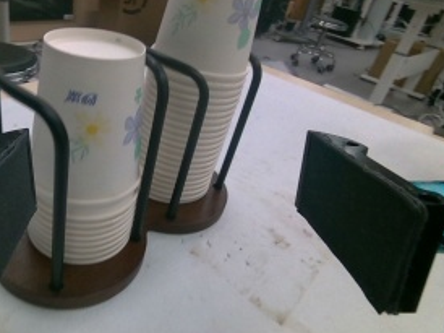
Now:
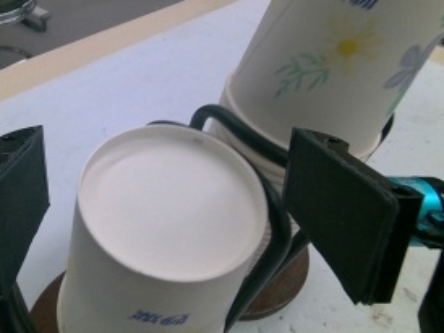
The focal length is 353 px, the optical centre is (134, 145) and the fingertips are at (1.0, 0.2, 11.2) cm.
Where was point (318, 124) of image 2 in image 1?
[197, 48]
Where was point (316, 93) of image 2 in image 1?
[192, 28]
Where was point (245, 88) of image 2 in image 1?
[161, 37]
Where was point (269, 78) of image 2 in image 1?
[170, 24]
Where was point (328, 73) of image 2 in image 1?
[196, 14]
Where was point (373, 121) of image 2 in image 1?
[229, 45]
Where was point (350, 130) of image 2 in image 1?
[218, 53]
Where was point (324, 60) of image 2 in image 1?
[193, 6]
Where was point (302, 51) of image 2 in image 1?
[182, 3]
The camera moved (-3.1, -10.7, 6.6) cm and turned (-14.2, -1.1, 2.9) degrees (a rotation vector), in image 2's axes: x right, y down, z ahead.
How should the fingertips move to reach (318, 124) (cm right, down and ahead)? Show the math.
In image 1: (197, 48)
Lens distortion: small
With the camera's turn undone = (197, 48) rotated by (14.2, 1.1, -2.9) degrees = (203, -60)
Parallax in y = -60 − 124 = -184 px
Pixels from centre = -60 − 145 = -205 px
Depth = (focal length × move down − pixels from centre × move ahead) ÷ parallax = (353 × (-10.7) − (-205) × 6.6) ÷ (-184) = (-3777.1 − (-1353)) ÷ (-184) = -2424.1 ÷ (-184) = 13.2 cm
Right of the camera = (x − centre x) × depth ÷ focal length = (318 − 134) × 13.2 ÷ 353 = 6.9 cm
Down from the camera = (y − centre y) × depth ÷ focal length = (124 − 145) × 13.2 ÷ 353 = -0.8 cm
Offset = (right, down, depth) − fingertips = (6.9, -0.8, 13.2) − (1.0, 0.2, 11.2) = (5.9, -1.0, 2.0) cm
Between the fingers? no
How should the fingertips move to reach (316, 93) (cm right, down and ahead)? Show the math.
In image 1: (192, 28)
Lens distortion: small
With the camera's turn undone = (192, 28) rotated by (14.2, 1.1, -2.9) degrees = (198, -84)
Parallax in y = -84 − 93 = -177 px
Pixels from centre = -84 − 145 = -229 px
Depth = (focal length × move down − pixels from centre × move ahead) ÷ parallax = (353 × (-10.7) − (-229) × 6.6) ÷ (-177) = (-3777.1 − (-1511.4)) ÷ (-177) = -2265.7 ÷ (-177) = 12.8 cm
Right of the camera = (x − centre x) × depth ÷ focal length = (316 − 134) × 12.8 ÷ 353 = 6.6 cm
Down from the camera = (y − centre y) × depth ÷ focal length = (93 − 145) × 12.8 ÷ 353 = -1.9 cm
Offset = (right, down, depth) − fingertips = (6.6, -1.9, 12.8) − (1.0, 0.2, 11.2) = (5.6, -2.1, 1.6) cm
Between the fingers? no
